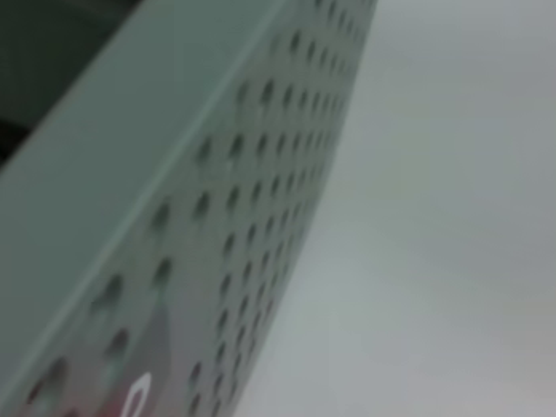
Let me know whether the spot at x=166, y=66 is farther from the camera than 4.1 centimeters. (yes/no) yes
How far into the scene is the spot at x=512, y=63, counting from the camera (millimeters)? 298 millimeters.
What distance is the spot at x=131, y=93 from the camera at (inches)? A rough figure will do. Somewhere near 3 inches.
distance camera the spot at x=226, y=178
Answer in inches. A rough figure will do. Maybe 5 inches.
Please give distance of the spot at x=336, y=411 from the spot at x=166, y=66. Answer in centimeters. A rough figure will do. It comes to 17 centimeters.
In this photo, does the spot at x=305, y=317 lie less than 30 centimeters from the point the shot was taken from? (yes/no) yes
